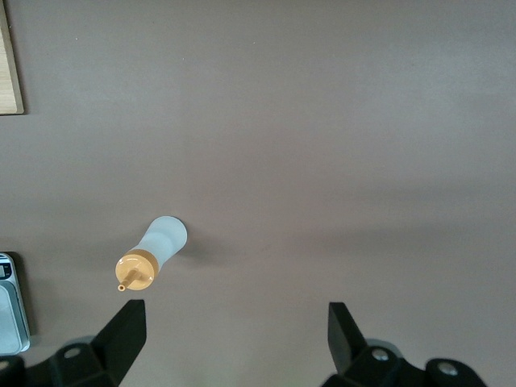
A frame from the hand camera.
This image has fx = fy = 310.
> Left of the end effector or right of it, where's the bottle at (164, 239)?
Left
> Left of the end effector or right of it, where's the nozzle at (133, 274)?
Left
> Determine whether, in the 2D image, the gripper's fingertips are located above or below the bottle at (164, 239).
Below
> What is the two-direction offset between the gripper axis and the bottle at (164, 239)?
Left: 13 cm, down: 5 cm
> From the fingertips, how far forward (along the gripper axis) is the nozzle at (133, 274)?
24 cm
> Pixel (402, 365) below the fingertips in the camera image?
Yes
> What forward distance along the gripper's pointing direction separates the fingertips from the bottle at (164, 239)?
32 cm
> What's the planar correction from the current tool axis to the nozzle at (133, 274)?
Left: 15 cm, down: 7 cm
